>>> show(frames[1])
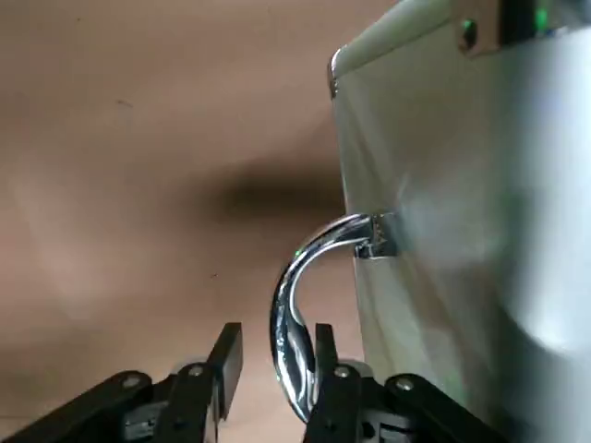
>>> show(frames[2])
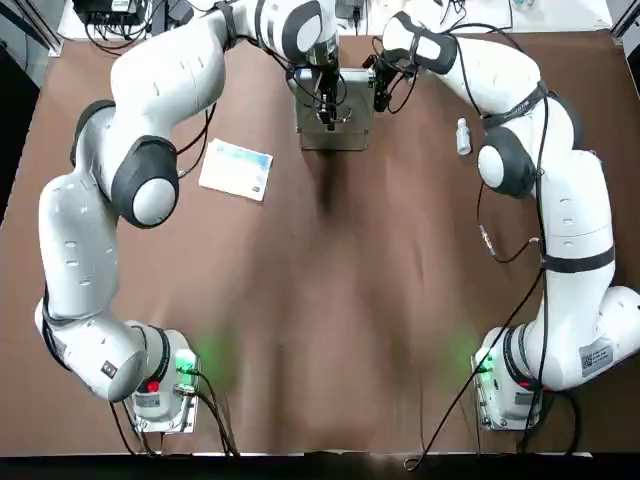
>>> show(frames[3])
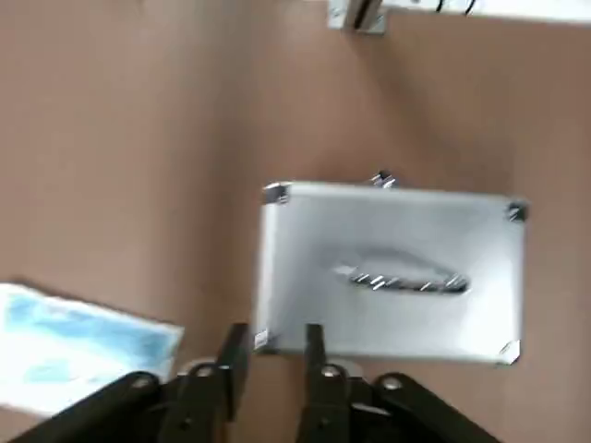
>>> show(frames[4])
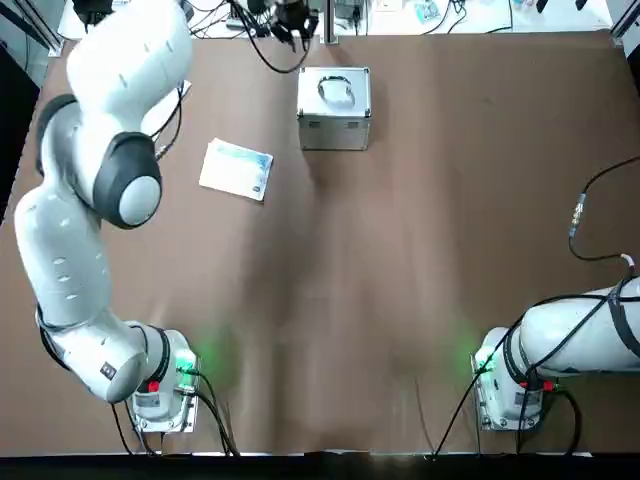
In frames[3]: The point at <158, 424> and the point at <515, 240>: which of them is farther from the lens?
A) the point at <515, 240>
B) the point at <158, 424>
A
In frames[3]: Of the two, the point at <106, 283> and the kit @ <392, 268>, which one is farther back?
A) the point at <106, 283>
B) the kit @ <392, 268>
A
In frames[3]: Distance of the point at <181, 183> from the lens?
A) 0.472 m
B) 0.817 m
A
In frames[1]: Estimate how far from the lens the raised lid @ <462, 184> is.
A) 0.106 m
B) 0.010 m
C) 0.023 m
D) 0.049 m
A
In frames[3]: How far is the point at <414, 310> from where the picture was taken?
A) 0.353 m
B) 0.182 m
A
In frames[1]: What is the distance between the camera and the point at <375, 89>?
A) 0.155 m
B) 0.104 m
A
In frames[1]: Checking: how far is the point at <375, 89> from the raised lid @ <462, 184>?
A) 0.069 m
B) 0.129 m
A
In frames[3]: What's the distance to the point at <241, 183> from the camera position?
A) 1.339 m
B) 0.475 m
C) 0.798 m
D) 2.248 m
B
